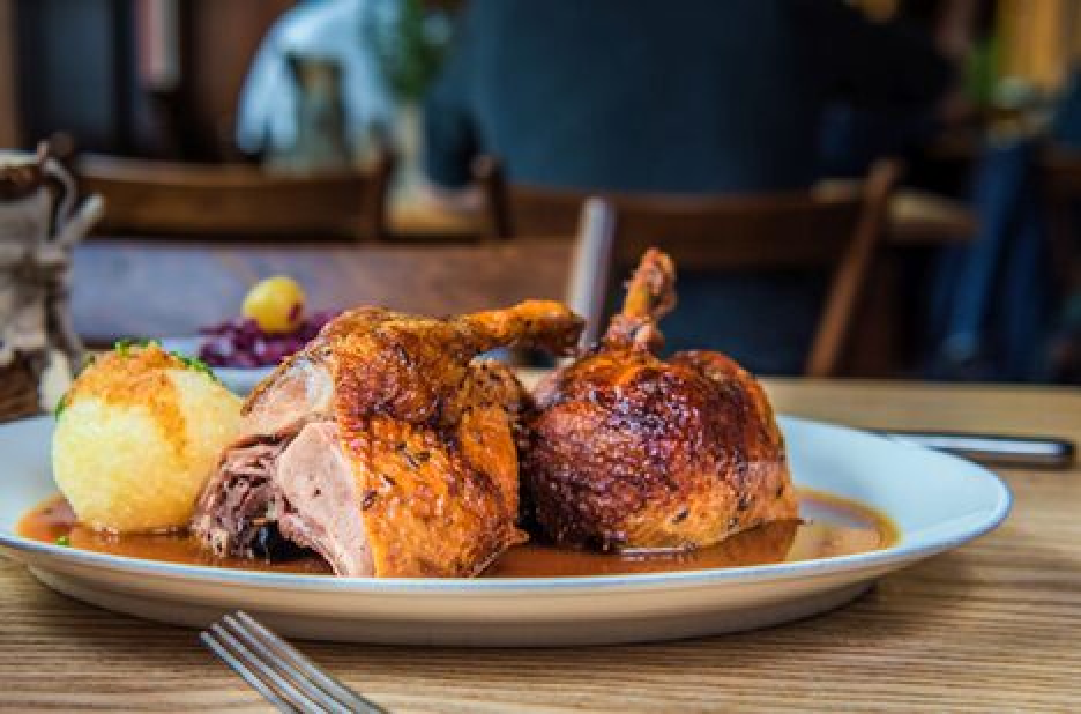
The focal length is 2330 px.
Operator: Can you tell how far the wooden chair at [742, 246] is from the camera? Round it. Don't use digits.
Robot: Two hundred seventy-one centimetres.
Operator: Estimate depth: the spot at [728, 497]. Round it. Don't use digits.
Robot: One hundred thirty-one centimetres.
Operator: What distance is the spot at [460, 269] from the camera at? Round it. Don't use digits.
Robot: Two hundred twenty-eight centimetres.
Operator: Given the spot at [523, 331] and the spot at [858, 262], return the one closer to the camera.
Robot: The spot at [523, 331].
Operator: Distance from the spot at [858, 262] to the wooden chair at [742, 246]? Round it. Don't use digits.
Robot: Fourteen centimetres.
